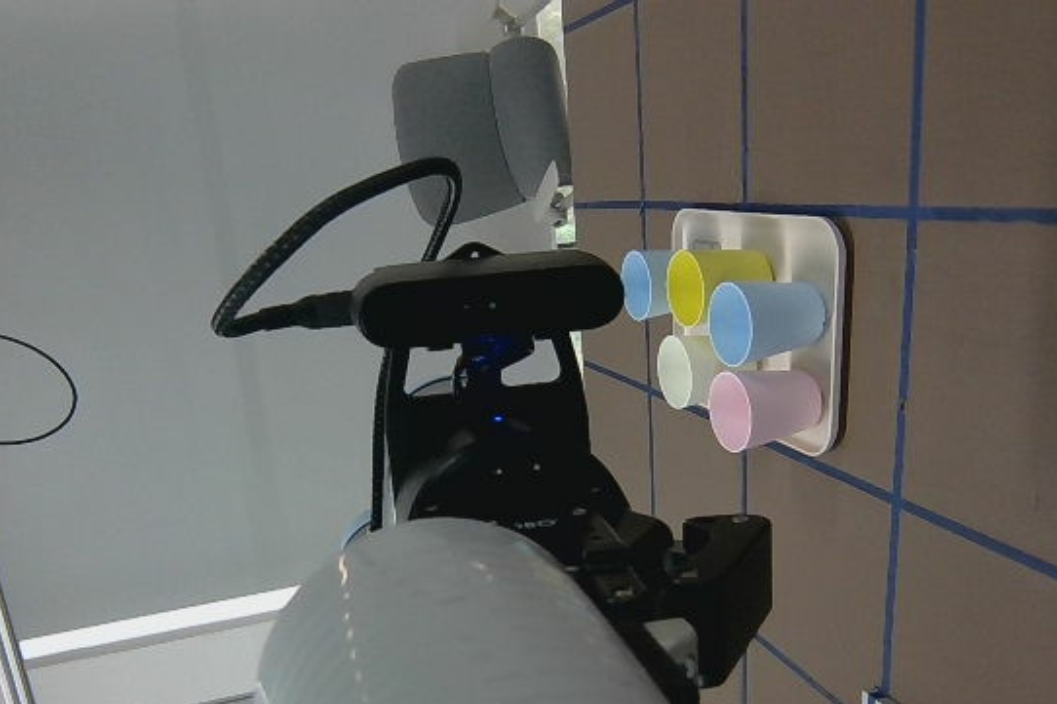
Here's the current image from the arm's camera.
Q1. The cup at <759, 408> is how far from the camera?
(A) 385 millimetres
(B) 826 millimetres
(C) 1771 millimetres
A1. (B)

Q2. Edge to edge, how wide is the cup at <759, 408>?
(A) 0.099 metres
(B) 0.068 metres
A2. (B)

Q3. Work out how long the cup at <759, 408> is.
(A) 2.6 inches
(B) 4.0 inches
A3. (B)

